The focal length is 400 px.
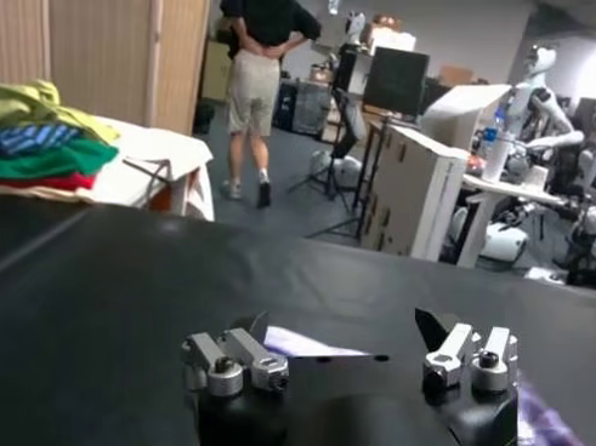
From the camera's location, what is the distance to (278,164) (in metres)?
4.262

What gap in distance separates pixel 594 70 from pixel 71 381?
694.5 cm

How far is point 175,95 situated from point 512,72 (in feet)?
17.131

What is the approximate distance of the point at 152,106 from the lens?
80.69 inches

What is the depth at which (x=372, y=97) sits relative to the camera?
2.223m

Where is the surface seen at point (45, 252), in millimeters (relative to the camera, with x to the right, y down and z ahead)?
(-301, 36, 498)

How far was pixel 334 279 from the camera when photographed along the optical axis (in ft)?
1.838

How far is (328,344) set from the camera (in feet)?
1.412

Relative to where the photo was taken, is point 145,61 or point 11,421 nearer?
point 11,421

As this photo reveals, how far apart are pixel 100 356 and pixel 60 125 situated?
0.499 m

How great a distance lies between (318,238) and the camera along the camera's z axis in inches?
106.25

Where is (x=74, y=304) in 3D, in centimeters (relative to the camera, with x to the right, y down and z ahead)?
(-22.6, 8.3, 42.1)

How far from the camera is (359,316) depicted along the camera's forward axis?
489 mm

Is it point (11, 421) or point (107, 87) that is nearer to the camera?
point (11, 421)

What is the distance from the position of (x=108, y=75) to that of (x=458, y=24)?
5215 mm

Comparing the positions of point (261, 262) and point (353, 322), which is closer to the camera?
point (353, 322)

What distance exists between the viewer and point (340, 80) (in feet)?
10.125
